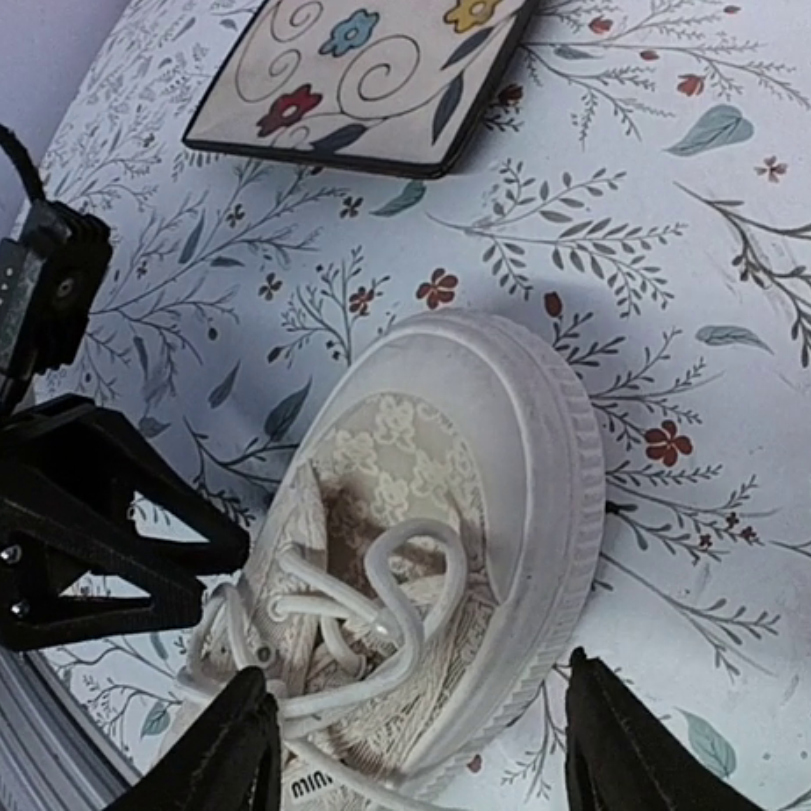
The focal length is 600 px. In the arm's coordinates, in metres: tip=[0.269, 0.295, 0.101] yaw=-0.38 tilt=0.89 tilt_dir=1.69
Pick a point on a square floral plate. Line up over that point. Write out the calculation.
Square floral plate: pixel (366, 69)
Where the gripper would land: (548, 644)
Gap right in the image ≈ -0.073 m
Gap up in the image ≈ 0.257 m
Image right, in the arm's axes = (cos(yaw), sin(yaw)) = (cos(-0.38), sin(-0.38)) = (0.929, -0.371)
Image up, in the arm's axes = (-sin(yaw), cos(yaw)) = (0.371, 0.929)
Move = gap right × image right + gap up × image up = -0.073 × (0.929, -0.371) + 0.257 × (0.371, 0.929) = (0.028, 0.266) m
Target = tip + move = (0.269, 0.295) + (0.028, 0.266) = (0.297, 0.561) m
Length of the move = √(0.028² + 0.266²) = 0.267 m
Lined up already (within 0.02 m)? 0.267 ≥ 0.02, so no
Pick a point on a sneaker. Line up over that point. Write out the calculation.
Sneaker: pixel (408, 595)
Where the gripper would land: (548, 644)
Gap right in the image ≈ -0.030 m
Gap up in the image ≈ 0.015 m
Image right, in the arm's axes = (cos(yaw), sin(yaw)) = (cos(-0.38), sin(-0.38)) = (0.929, -0.371)
Image up, in the arm's axes = (-sin(yaw), cos(yaw)) = (0.371, 0.929)
Move = gap right × image right + gap up × image up = -0.030 × (0.929, -0.371) + 0.015 × (0.371, 0.929) = (-0.022, 0.025) m
Target = tip + move = (0.269, 0.295) + (-0.022, 0.025) = (0.247, 0.320) m
Length of the move = √((-0.022)² + 0.025²) = 0.033 m
Lined up already (within 0.02 m)? 0.033 ≥ 0.02, so no
